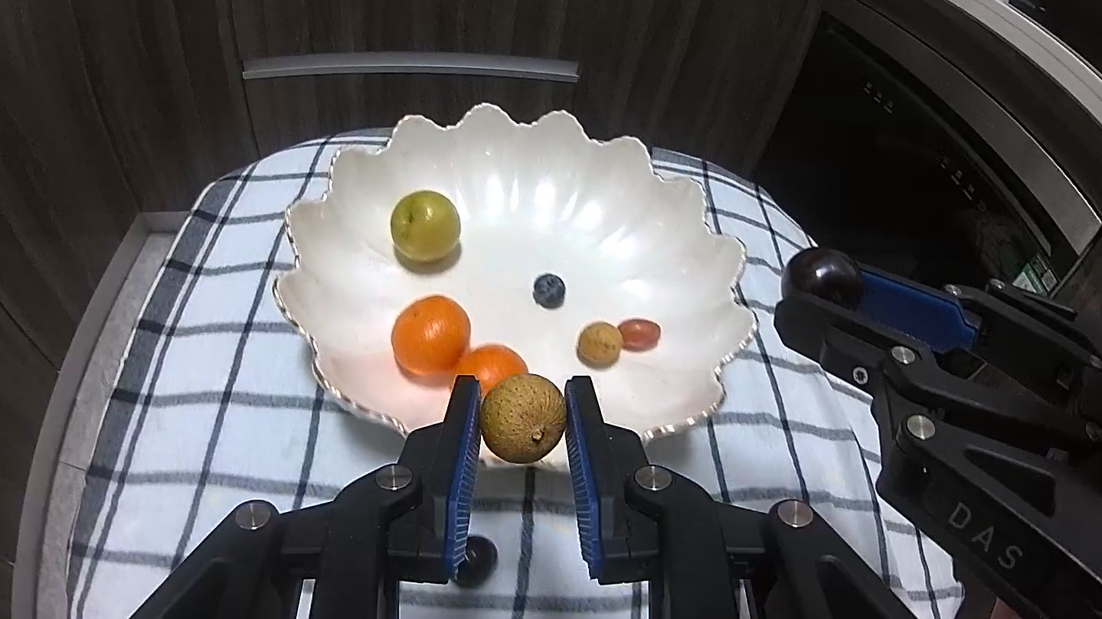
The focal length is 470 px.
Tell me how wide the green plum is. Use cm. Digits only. 4.6
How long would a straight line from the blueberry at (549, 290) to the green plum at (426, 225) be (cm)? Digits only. 8.9
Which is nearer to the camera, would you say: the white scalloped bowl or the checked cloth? checked cloth
